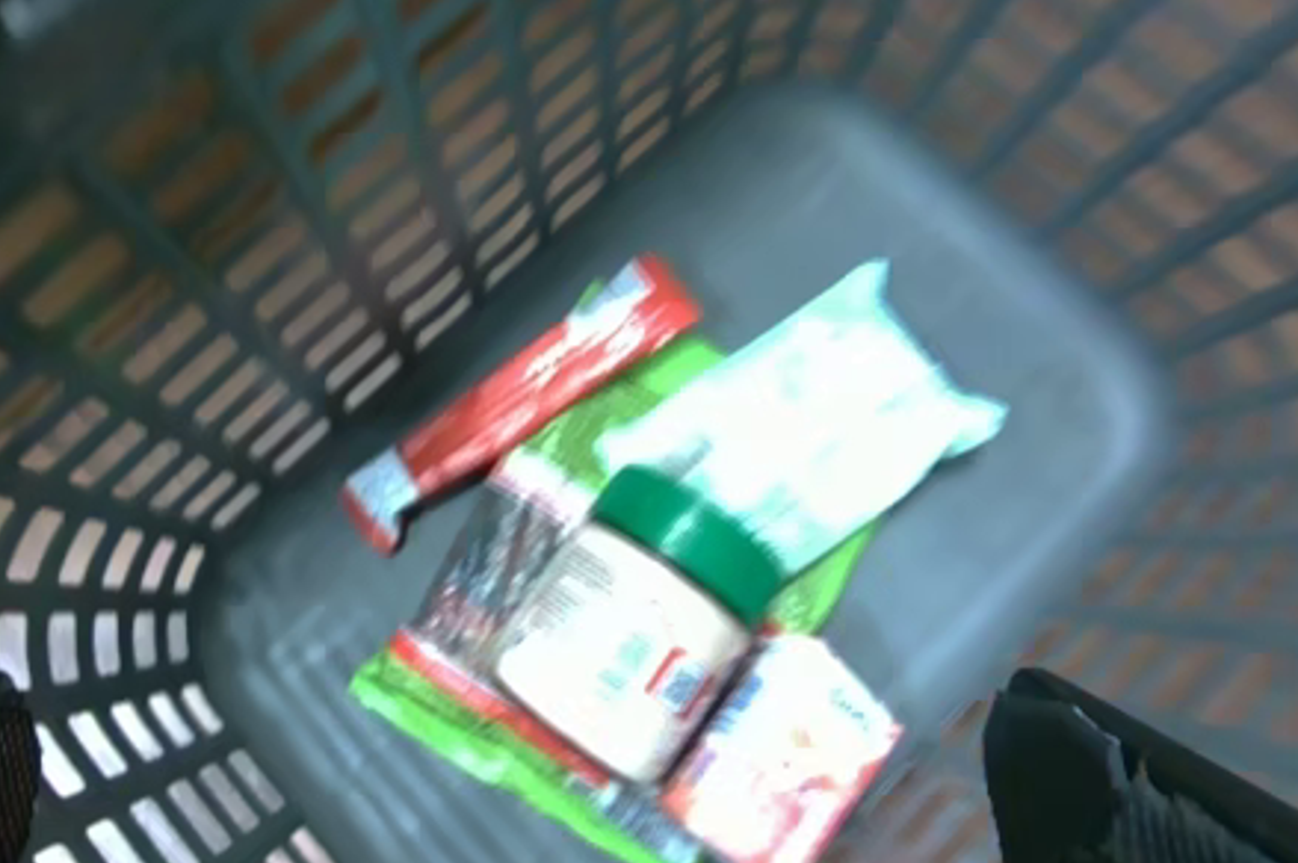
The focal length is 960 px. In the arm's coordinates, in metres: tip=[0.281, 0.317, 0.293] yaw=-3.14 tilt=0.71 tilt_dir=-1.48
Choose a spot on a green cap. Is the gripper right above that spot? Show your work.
Green cap: at (649, 509)
Going straight down, the gripper lands at: (563, 660)
Error right in the picture ≈ 0.026 m
Error up in the picture ≈ 0.045 m
Picture right, in the arm's axes = (cos(yaw), sin(yaw)) = (cos(-3.14), sin(-3.14)) = (-1.000, -0.002)
Picture up, in the arm's axes = (-sin(yaw), cos(yaw)) = (0.002, -1.000)
Move = error right · picture right + error up · picture up = 0.026 · (-1.000, -0.002) + 0.045 · (0.002, -1.000) = (-0.026, -0.045) m
New position = tip + move = (0.281, 0.317) + (-0.026, -0.045) = (0.255, 0.272) m
Length of the move = √((-0.026)² + (-0.045)²) = 0.052 m
Lined up (within 0.02 m)? 0.052 ≥ 0.02, so no
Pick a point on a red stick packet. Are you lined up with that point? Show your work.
Red stick packet: at (643, 308)
Going straight down, the gripper lands at: (563, 660)
Error right in the picture ≈ 0.029 m
Error up in the picture ≈ 0.127 m
Picture right, in the arm's axes = (cos(yaw), sin(yaw)) = (cos(-3.14), sin(-3.14)) = (-1.000, -0.002)
Picture up, in the arm's axes = (-sin(yaw), cos(yaw)) = (0.002, -1.000)
Move = error right · picture right + error up · picture up = 0.029 · (-1.000, -0.002) + 0.127 · (0.002, -1.000) = (-0.029, -0.127) m
New position = tip + move = (0.281, 0.317) + (-0.029, -0.127) = (0.252, 0.190) m
Length of the move = √((-0.029)² + (-0.127)²) = 0.130 m
Lined up (within 0.02 m)? 0.130 ≥ 0.02, so no
